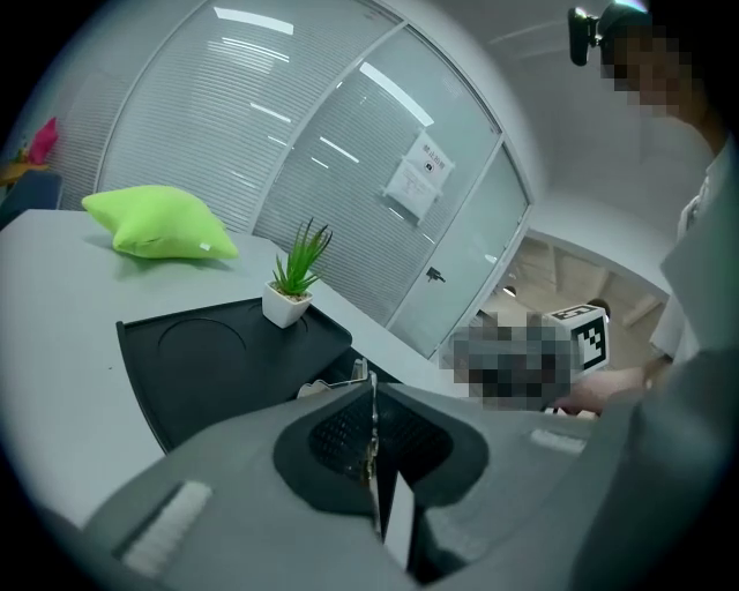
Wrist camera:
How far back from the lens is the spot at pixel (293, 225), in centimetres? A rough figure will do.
roughly 78 centimetres

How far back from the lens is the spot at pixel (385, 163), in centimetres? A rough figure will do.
roughly 78 centimetres

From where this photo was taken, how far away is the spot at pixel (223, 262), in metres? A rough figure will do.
roughly 0.36 metres

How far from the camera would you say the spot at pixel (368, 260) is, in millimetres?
roughly 1029 millimetres

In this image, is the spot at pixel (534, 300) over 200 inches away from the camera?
nope

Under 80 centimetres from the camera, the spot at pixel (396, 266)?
nope

